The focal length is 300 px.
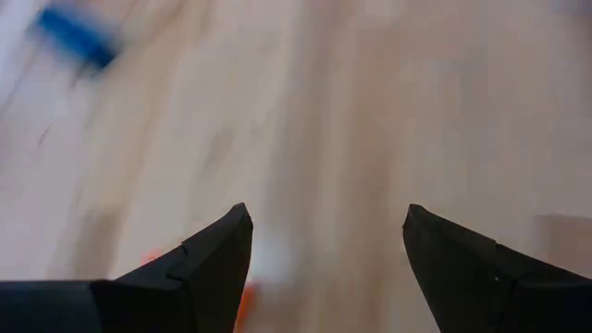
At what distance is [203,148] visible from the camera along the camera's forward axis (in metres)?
0.217

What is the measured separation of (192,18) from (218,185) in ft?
0.512

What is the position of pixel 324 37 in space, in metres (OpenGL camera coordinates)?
(0.021, 0.107, -0.243)

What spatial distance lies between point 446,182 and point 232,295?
0.535 feet

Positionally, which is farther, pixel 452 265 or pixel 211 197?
pixel 211 197

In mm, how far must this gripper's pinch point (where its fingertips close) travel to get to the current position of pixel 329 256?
85

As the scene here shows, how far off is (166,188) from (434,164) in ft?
0.606

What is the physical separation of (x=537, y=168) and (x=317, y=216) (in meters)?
0.149

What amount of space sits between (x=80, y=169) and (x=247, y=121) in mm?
128

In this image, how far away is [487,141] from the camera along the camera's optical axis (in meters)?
0.204

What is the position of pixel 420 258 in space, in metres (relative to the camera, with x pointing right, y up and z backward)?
(0.038, -0.028, -0.093)

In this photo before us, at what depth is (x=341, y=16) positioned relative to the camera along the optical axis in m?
0.249

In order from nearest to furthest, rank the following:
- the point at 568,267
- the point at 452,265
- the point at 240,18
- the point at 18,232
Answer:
the point at 452,265
the point at 568,267
the point at 18,232
the point at 240,18

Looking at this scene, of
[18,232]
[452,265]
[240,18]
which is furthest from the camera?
[240,18]

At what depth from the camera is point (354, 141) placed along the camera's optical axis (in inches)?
8.30

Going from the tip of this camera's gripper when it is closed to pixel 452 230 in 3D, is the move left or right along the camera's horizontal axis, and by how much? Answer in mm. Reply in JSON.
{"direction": "right", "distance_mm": 33}

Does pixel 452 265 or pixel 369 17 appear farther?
pixel 369 17

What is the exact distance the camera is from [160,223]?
200 millimetres

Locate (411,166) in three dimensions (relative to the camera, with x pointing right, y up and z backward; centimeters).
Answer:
(7.6, 0.2, -20.2)

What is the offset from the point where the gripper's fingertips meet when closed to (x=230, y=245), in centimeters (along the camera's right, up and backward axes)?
(-2.9, -0.2, 2.8)

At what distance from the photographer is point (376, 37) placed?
23.9 centimetres

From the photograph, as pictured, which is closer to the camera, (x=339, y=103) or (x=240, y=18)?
(x=339, y=103)

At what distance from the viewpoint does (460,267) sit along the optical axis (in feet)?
0.241

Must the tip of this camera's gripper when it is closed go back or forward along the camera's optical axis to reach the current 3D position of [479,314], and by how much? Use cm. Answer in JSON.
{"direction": "back", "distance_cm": 4.2}

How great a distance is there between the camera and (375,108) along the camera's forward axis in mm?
218

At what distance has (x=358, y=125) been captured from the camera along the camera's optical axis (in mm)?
214

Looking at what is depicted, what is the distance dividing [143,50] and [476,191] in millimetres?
278
